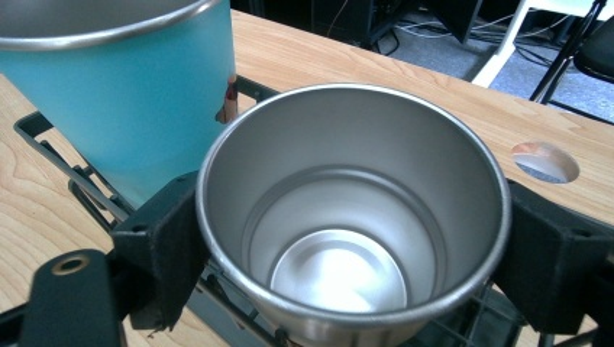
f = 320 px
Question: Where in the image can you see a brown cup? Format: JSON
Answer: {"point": null}

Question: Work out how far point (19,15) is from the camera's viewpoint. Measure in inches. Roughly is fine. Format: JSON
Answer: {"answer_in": 3}

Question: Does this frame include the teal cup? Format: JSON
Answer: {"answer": true}

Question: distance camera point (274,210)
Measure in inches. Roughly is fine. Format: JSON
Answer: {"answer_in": 5}

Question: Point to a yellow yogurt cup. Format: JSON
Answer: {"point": null}

